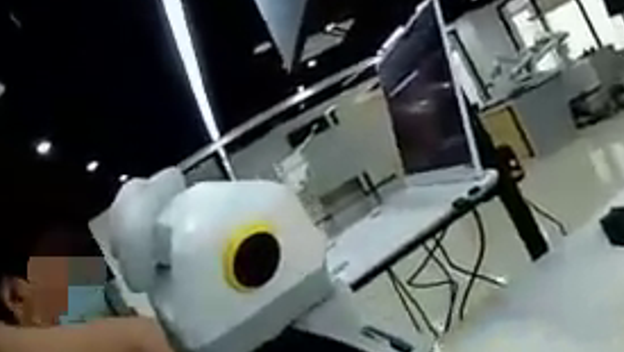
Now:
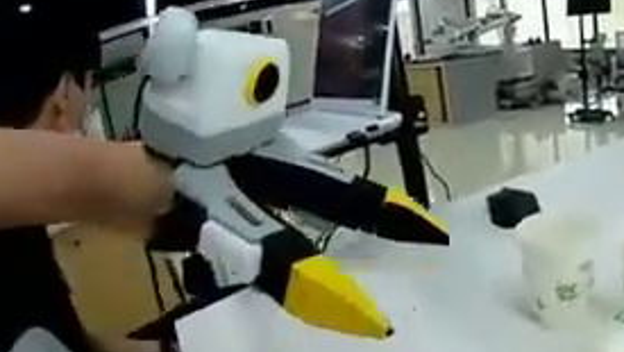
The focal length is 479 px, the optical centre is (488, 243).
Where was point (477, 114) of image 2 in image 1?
[561, 140]
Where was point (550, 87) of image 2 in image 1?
[619, 91]
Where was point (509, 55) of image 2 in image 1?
[570, 73]
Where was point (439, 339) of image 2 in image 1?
out of view
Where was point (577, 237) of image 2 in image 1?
out of view
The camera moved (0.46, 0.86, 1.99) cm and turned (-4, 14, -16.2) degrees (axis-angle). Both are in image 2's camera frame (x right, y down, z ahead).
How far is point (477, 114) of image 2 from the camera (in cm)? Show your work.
In image 1: (561, 140)
Lens distortion: small
Without the rotation = (561, 140) rotated by (4, -14, 16.2) degrees = (476, 115)
Disparity in x = 476 - 477 = -1 px, too small to triangulate
Depth by eye ≈ 501.7 cm
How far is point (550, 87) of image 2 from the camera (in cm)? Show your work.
In image 1: (619, 91)
Lens distortion: too large to triangulate
Depth by eye ≈ 516.8 cm
